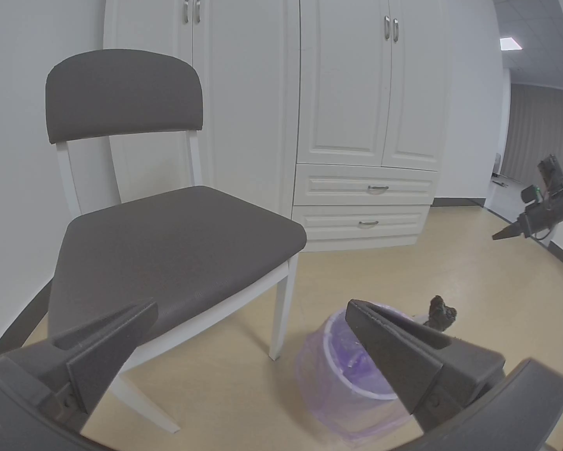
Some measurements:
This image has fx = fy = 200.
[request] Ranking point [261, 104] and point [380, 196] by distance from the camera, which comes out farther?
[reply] point [380, 196]
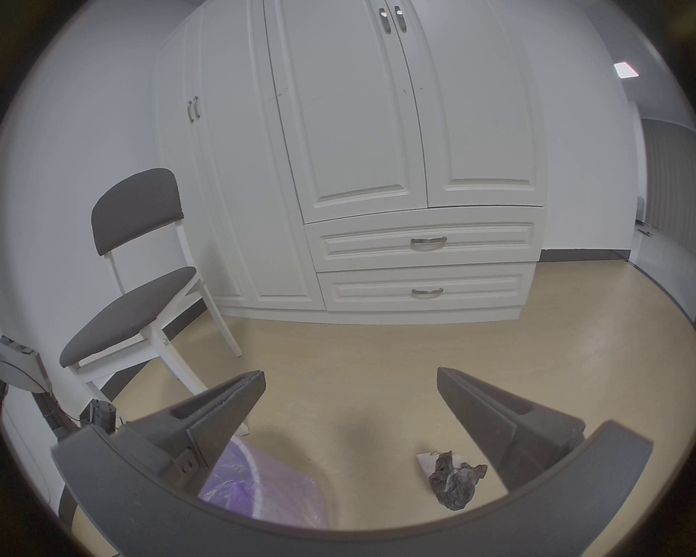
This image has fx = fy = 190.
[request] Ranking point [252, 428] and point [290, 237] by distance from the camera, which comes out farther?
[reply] point [290, 237]
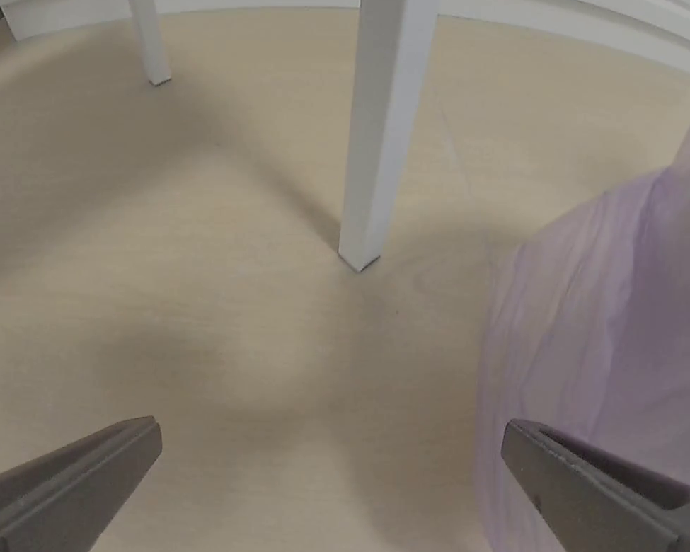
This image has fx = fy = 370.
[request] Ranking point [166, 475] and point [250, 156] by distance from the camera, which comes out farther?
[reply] point [250, 156]
